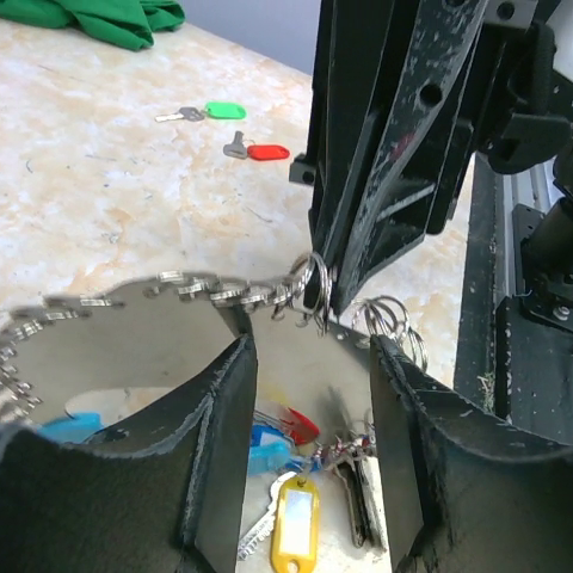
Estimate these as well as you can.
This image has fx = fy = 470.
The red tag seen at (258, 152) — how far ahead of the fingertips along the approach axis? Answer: 32.4 centimeters
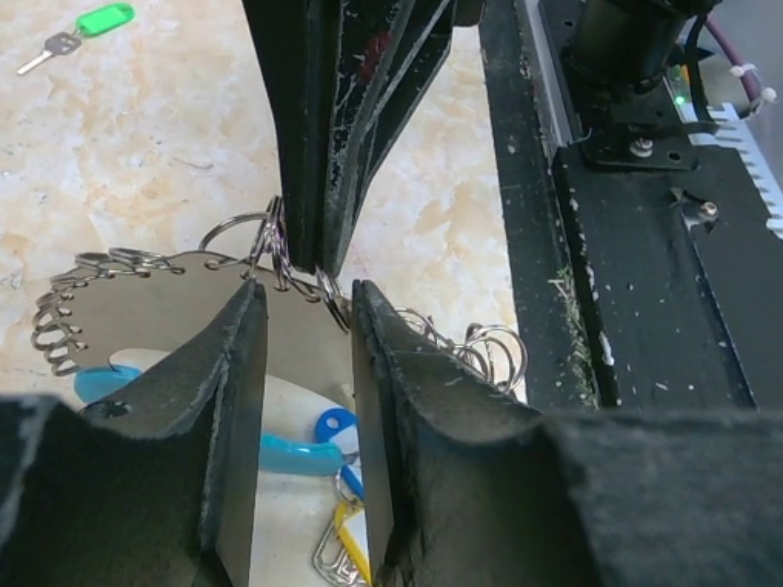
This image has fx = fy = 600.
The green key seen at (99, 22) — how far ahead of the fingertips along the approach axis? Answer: 33.2 centimeters
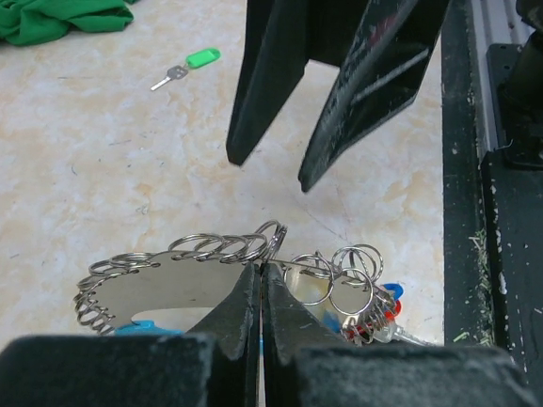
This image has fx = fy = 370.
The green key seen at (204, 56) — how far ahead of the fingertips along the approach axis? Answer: 38.6 centimeters
